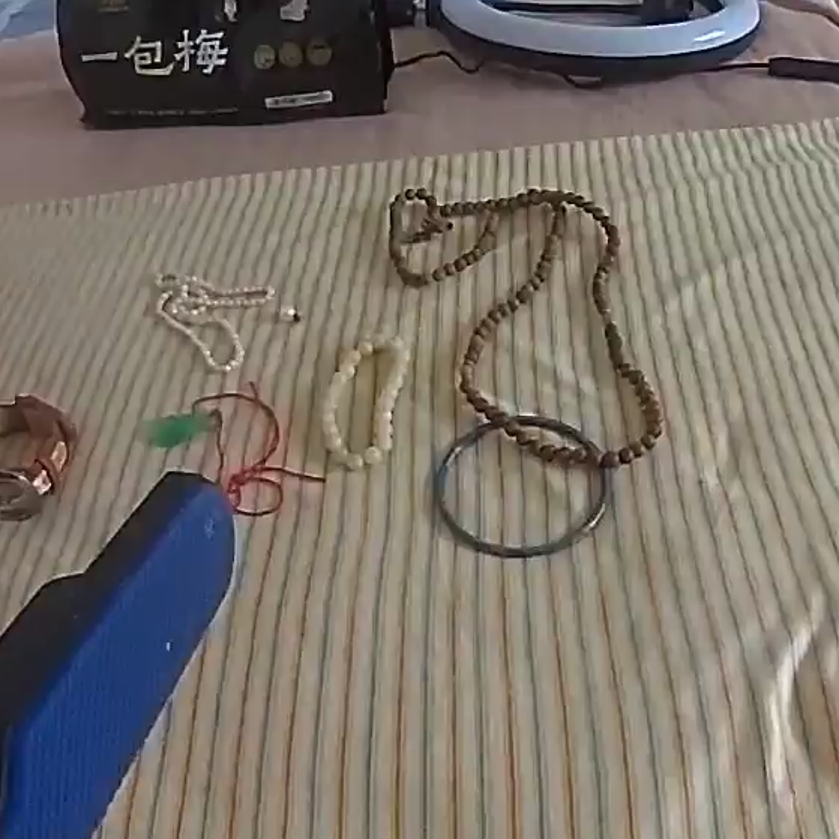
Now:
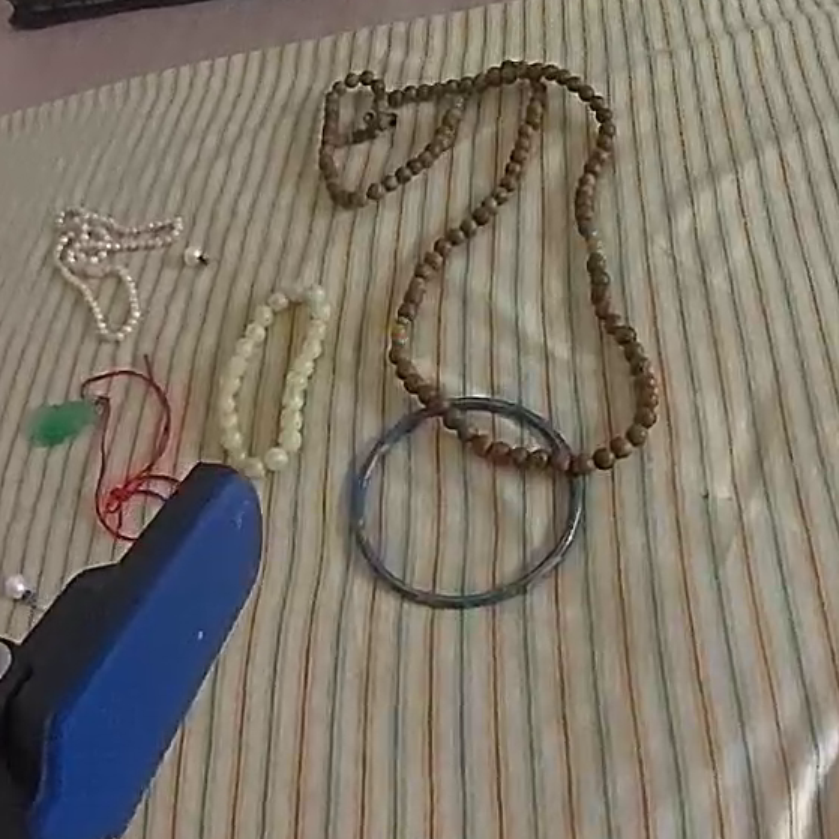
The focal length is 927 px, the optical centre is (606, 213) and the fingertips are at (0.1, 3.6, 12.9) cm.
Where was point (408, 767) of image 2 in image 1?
[490, 670]
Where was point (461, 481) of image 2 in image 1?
[518, 472]
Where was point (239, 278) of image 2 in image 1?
[328, 331]
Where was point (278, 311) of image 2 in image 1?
[365, 355]
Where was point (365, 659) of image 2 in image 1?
[451, 595]
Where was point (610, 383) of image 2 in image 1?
[625, 409]
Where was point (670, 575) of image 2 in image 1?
[678, 534]
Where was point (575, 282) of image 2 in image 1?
[595, 343]
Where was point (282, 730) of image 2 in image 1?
[386, 648]
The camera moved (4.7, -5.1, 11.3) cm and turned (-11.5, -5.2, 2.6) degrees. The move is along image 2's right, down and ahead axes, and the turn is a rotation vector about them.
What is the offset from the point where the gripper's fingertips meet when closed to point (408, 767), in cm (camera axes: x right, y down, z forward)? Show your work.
In image 1: (490, 670)
Lens distortion: too large to triangulate
Depth ≈ 21.5 cm
Right of the camera ≈ -5.4 cm
Down from the camera ≈ 15.1 cm
Offset = (right, down, depth) - fingertips = (-5.4, 15.1, 21.5) - (0.1, 3.6, 12.9) = (-5.5, 11.5, 8.6) cm
Would closing now pinch that exact spot? no
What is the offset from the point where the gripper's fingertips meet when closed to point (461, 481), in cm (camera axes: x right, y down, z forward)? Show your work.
In image 1: (518, 472)
Lens distortion: small
With the camera's turn undone = (518, 472) rotated by (11.5, 5.2, -2.6) degrees = (611, 281)
Shift in y = 281 - 481 = -200 px
Pixels from centre = 281 - 213 = 68 px
Depth = (focal length * move down - pixels from centre * move ahead) / shift = (927 * (-5.1) - 68 * 11.3) / (-200) = (-4727.7 - 768.4) / (-200) = -5496.1 / (-200) = 27.5 cm
Right of the camera ≈ -4.5 cm
Down from the camera ≈ 8.3 cm
Offset = (right, down, depth) - fingertips = (-4.5, 8.3, 27.5) - (0.1, 3.6, 12.9) = (-4.6, 4.7, 14.6) cm
Would closing now pinch that exact spot? no
